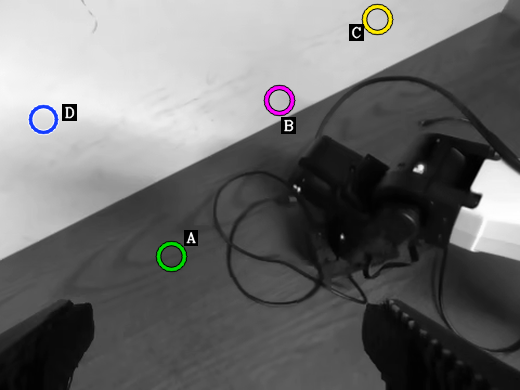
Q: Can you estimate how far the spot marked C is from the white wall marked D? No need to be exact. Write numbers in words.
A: Fifty-six centimetres.
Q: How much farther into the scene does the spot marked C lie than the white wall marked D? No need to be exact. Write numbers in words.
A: Twenty-three centimetres.
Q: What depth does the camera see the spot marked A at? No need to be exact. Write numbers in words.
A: Fifty-three centimetres.
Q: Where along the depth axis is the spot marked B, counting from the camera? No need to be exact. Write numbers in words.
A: Sixty-three centimetres.
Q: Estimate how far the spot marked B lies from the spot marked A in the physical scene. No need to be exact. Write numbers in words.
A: Thirty-three centimetres.
